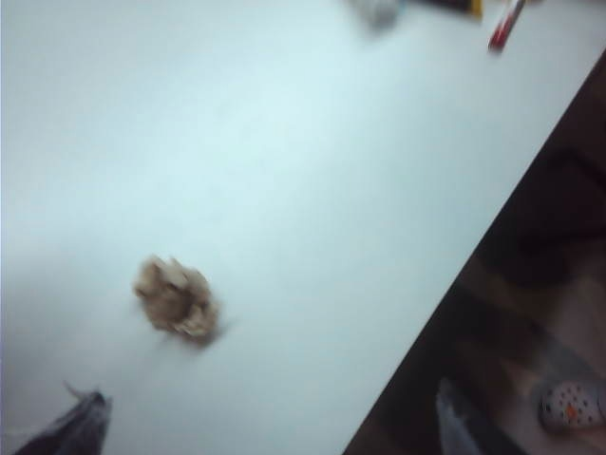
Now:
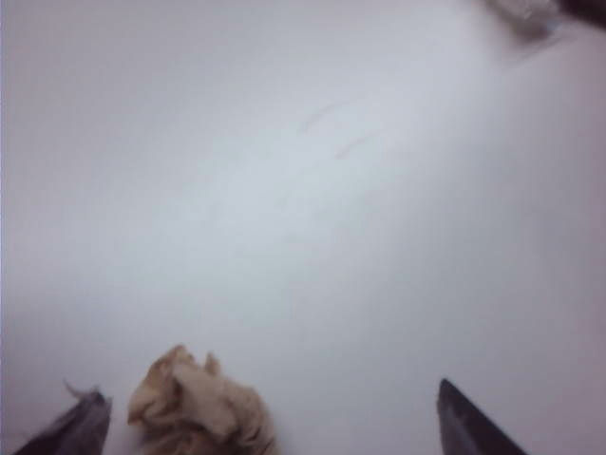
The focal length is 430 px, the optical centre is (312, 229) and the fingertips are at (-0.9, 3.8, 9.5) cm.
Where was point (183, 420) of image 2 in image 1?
[162, 282]
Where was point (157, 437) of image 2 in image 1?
[149, 298]
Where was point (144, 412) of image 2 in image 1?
[140, 287]
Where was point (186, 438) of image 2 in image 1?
[164, 293]
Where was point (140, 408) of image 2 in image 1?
[138, 285]
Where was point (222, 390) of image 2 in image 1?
[179, 268]
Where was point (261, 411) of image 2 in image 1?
[201, 278]
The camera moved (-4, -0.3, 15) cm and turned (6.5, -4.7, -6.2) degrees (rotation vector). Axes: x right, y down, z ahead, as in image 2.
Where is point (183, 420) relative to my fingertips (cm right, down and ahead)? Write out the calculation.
Match in image 1: (162, 282)
Lens distortion: small
Without the rotation = (162, 282) rotated by (-6.5, 4.7, 6.2) degrees = (191, 316)
Disparity in y = 316 - 420 = -104 px
Pixels from centre = 316 - 229 = 87 px
Depth = (focal length * move down - pixels from centre * move ahead) / disparity = (430 * (-0.3) - 87 * 15) / (-104) = (-129 - 1305) / (-104) = -1434 / (-104) = 13.8 cm
Right of the camera = (x - centre x) * depth / focal length = (183 - 312) * 13.8 / 430 = -4.1 cm
Down from the camera = (y - centre y) * depth / focal length = (420 - 229) * 13.8 / 430 = 6.1 cm
Offset = (right, down, depth) - fingertips = (-4.1, 6.1, 13.8) - (-0.9, 3.8, 9.5) = (-3.2, 2.3, 4.3) cm
Would closing now pinch that exact spot? no
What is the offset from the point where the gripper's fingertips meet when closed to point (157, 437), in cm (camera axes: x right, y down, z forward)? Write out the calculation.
Match in image 1: (149, 298)
Lens distortion: small
Without the rotation = (149, 298) rotated by (-6.5, 4.7, 6.2) degrees = (176, 330)
Disparity in y = 330 - 437 = -107 px
Pixels from centre = 330 - 229 = 101 px
Depth = (focal length * move down - pixels from centre * move ahead) / disparity = (430 * (-0.3) - 101 * 15) / (-107) = (-129 - 1515) / (-107) = -1644 / (-107) = 15.4 cm
Right of the camera = (x - centre x) * depth / focal length = (157 - 312) * 15.4 / 430 = -5.6 cm
Down from the camera = (y - centre y) * depth / focal length = (437 - 229) * 15.4 / 430 = 7.4 cm
Offset = (right, down, depth) - fingertips = (-5.6, 7.4, 15.4) - (-0.9, 3.8, 9.5) = (-4.7, 3.6, 5.9) cm
Would closing now pinch that exact spot? no
